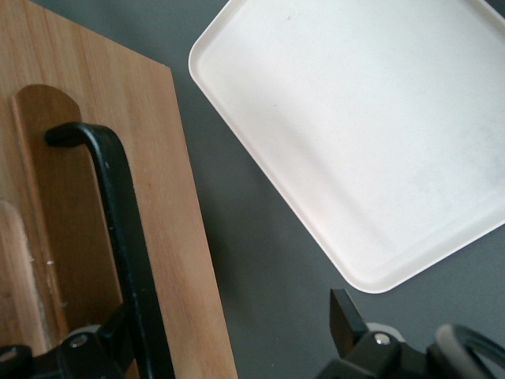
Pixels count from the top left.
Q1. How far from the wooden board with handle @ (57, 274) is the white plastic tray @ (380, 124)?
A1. About 316 millimetres

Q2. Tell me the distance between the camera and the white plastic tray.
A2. About 328 millimetres

